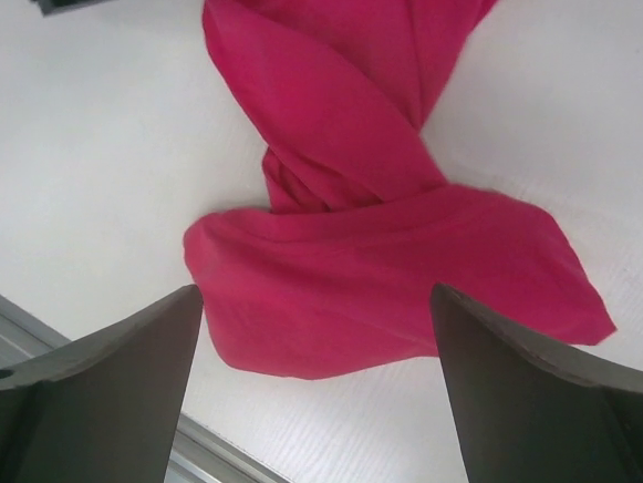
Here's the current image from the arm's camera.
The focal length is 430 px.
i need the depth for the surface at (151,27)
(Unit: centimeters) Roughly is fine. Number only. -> 33
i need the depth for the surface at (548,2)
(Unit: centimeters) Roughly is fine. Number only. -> 26
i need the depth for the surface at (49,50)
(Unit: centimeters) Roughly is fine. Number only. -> 35
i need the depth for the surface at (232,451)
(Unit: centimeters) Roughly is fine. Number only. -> 35
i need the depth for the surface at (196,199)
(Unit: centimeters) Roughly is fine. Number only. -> 33
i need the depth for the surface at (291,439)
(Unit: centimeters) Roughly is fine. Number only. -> 34
